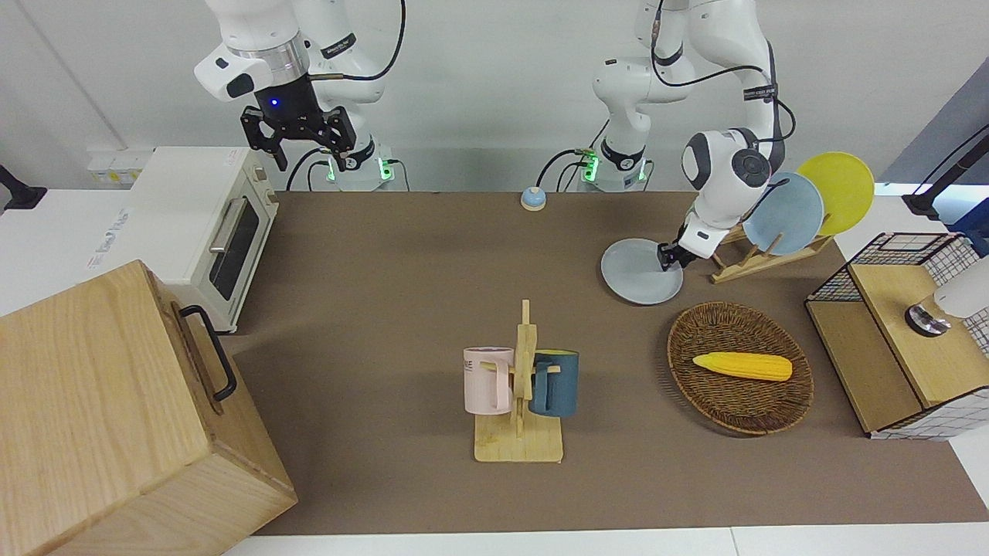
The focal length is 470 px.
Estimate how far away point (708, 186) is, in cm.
86.1
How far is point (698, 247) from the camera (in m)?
0.903
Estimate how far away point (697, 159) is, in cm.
87.0
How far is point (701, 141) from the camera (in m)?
0.872
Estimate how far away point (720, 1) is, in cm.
79.9
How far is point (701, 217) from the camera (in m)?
0.899
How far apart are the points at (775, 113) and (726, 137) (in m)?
0.108
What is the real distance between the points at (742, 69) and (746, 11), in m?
0.099
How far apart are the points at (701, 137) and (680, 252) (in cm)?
25.4
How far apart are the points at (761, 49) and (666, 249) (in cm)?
40.0
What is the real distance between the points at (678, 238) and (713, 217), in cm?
12.4
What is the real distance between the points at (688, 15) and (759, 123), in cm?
23.7
